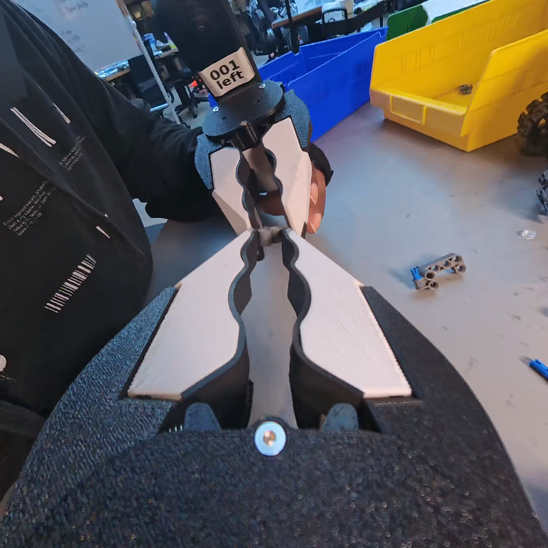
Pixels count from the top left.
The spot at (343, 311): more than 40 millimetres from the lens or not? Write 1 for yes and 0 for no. 1
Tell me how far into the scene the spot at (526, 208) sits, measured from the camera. roughly 238 millimetres
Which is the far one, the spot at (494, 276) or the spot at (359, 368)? the spot at (494, 276)
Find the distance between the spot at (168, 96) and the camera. roughly 2512 millimetres
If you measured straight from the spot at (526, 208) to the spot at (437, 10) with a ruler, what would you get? roughly 520 millimetres
